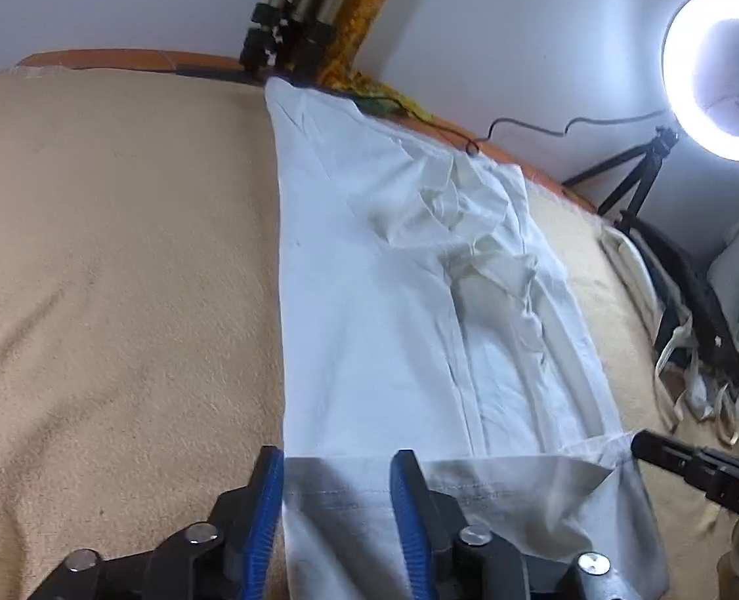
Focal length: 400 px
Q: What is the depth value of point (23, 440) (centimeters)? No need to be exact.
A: 10
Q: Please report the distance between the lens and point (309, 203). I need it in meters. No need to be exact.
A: 0.22
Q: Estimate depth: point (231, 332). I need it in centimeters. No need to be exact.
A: 16
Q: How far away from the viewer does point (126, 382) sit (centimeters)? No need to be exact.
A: 13
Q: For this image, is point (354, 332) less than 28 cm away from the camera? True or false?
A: true
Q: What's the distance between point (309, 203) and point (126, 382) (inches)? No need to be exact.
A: 5
